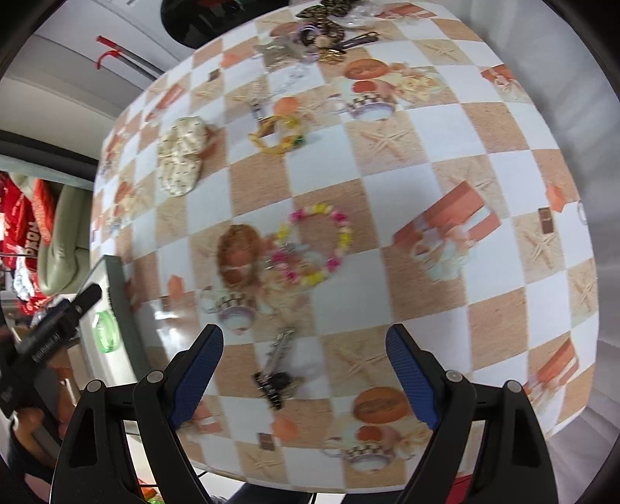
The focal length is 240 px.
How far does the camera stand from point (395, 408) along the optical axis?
17.5cm

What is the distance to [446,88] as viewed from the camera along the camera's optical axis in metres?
0.167

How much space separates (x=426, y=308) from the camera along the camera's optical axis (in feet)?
0.572

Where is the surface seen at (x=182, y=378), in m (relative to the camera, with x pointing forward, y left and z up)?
(0.071, 0.044, -0.041)

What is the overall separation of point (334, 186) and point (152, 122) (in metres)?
0.360

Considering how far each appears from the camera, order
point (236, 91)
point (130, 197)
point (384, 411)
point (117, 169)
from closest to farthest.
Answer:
point (384, 411) < point (236, 91) < point (130, 197) < point (117, 169)

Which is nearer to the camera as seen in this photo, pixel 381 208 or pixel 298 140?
pixel 381 208

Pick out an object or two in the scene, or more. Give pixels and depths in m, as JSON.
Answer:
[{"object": "dark hair clip", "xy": [276, 382], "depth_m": 0.205}]

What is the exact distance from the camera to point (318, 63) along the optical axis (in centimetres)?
21.2

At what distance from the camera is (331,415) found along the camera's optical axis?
19.3cm

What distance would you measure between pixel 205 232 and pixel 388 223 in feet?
0.611

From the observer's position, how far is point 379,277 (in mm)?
188

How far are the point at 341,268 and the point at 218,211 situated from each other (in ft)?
0.469

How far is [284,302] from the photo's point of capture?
0.696 feet

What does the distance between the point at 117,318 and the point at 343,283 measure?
0.310 metres

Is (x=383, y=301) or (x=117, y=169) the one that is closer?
(x=383, y=301)

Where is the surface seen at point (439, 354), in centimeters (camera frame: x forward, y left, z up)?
(16.8, -11.4, -7.6)

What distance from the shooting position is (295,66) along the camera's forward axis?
0.221m
